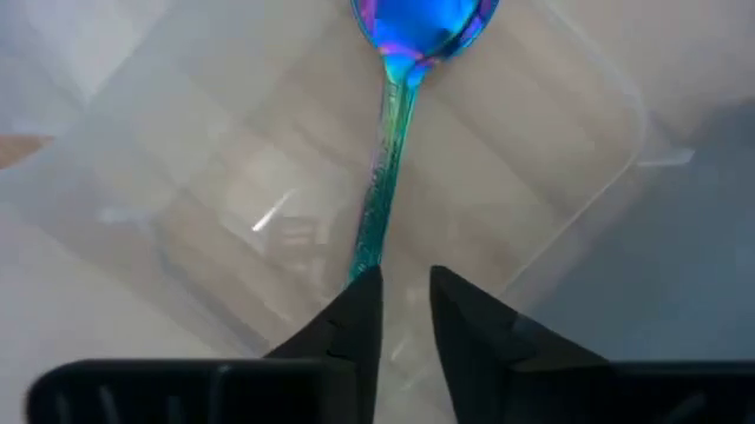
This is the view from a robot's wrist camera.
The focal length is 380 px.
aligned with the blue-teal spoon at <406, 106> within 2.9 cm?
No
